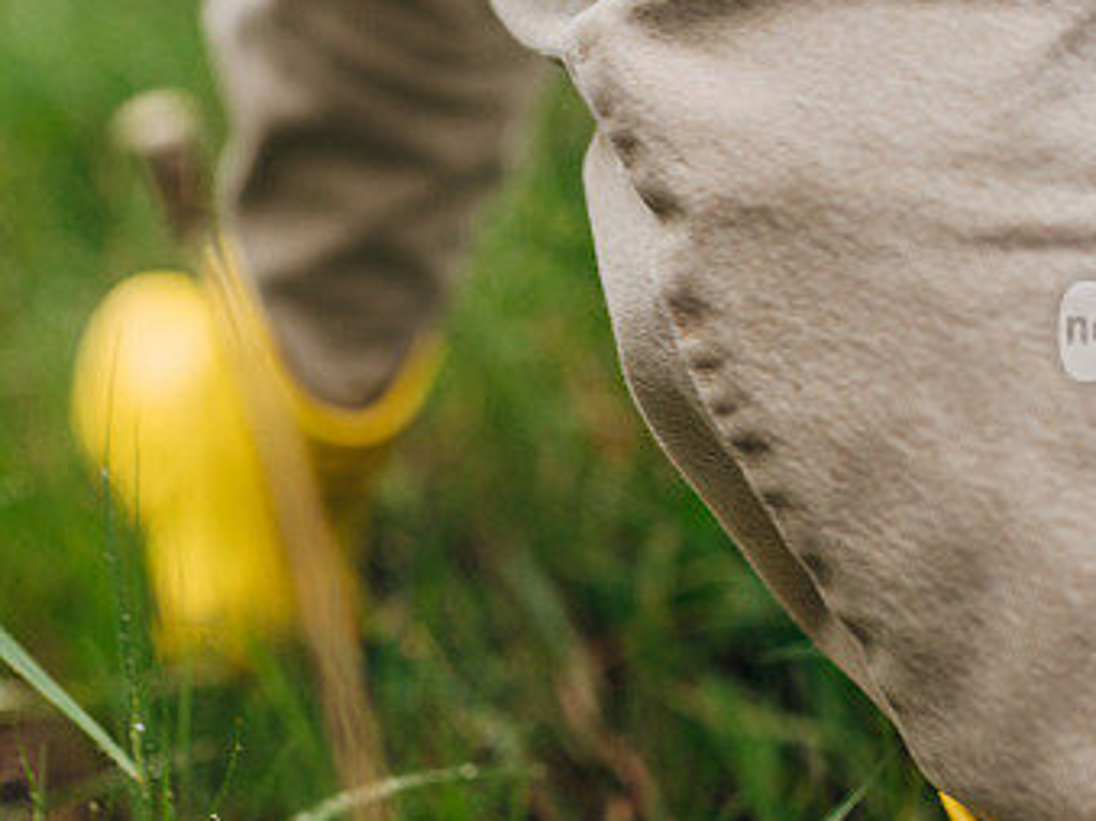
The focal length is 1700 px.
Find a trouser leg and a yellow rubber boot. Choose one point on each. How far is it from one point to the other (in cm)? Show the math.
Trouser leg: pixel (354, 75), depth ≈ 53.2 cm
Yellow rubber boot: pixel (214, 457), depth ≈ 61.8 cm
Offset in the image plane ≈ 13.8 cm
Depth offset = 61.8 − 53.2 = 8.6 cm
Straight-line distance = √(offset in the image plane² + depth offset²) = √(13.8² + 8.6²) = 16.3 cm
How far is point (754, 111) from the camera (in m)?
0.314
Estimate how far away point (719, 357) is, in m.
0.318
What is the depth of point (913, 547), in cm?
30.5
